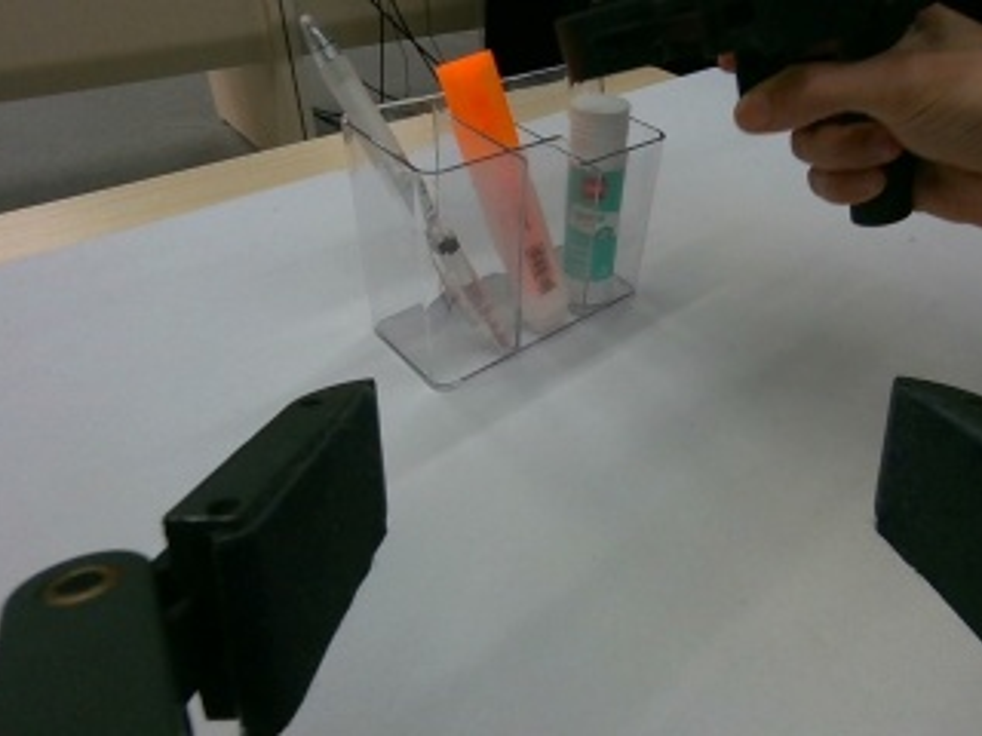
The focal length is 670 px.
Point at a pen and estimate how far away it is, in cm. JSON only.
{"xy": [455, 268], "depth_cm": 25.1}
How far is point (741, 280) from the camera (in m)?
0.369
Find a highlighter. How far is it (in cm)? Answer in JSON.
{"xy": [467, 78], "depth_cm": 26.4}
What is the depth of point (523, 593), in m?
0.217
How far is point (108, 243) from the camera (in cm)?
34.6
